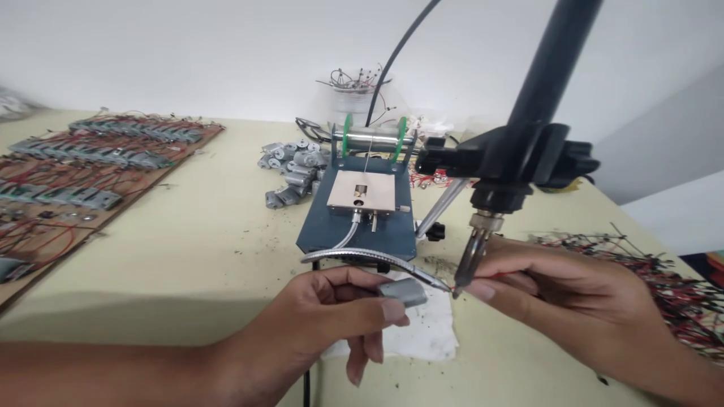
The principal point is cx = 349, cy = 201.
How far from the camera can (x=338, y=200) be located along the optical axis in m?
0.177

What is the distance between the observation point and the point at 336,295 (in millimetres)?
165

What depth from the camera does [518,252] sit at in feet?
0.398

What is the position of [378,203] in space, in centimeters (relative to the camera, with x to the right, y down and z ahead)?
(2.7, 0.2, 17.5)

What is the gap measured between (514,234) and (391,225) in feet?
0.661

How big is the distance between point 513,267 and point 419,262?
0.119 metres

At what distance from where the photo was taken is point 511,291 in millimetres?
113

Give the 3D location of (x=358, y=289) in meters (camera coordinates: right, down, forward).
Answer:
(0.008, 0.104, 0.165)

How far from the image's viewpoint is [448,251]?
0.238 metres

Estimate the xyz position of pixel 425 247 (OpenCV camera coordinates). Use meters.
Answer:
(0.099, 0.079, 0.241)

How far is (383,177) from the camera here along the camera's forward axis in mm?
199

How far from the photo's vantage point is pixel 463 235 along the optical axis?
0.256m

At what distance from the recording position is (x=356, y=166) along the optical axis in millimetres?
246

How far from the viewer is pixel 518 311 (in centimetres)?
10.7
